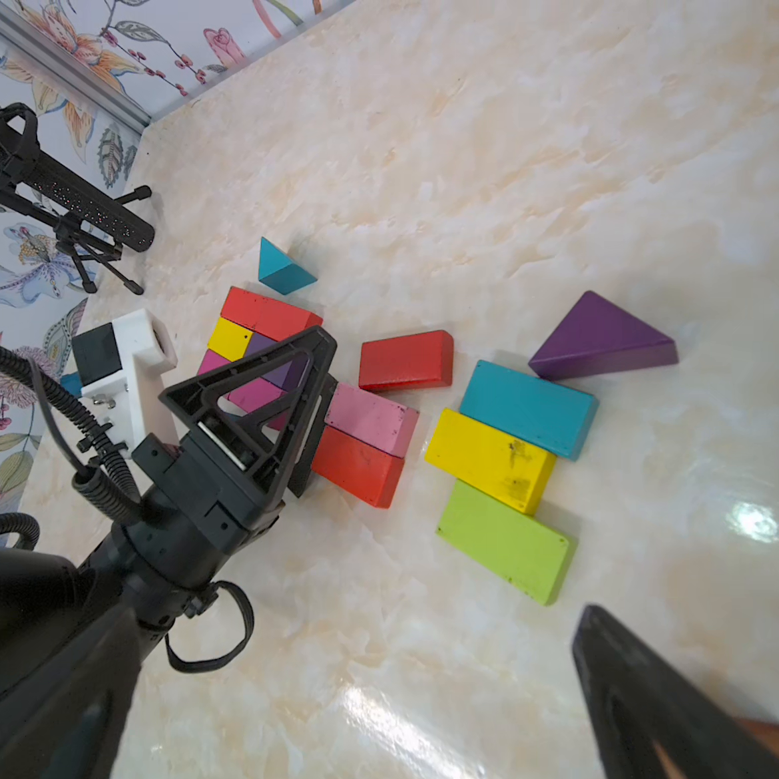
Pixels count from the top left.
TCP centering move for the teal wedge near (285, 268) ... Left 58mm and up 6mm.
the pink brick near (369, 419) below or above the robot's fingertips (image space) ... Above.
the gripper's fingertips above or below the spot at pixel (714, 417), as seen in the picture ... Below.
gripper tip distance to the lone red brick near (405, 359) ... 193mm.
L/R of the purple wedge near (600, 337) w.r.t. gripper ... Right.
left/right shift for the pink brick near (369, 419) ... Right 7mm.
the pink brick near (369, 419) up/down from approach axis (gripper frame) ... Down 55mm.
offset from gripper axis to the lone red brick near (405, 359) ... Right 29mm and down 22mm.
